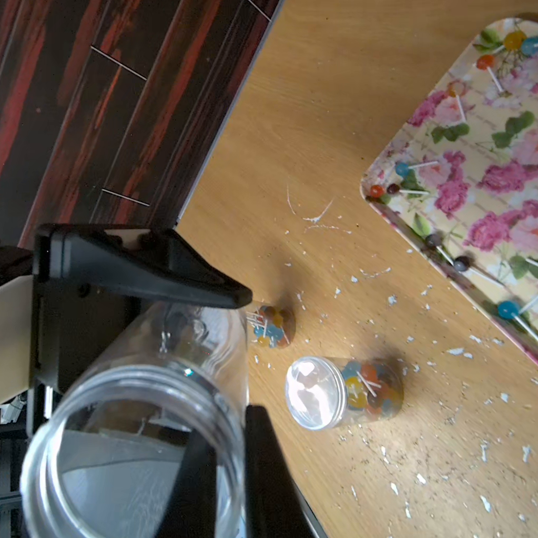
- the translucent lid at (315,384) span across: 5.1 cm
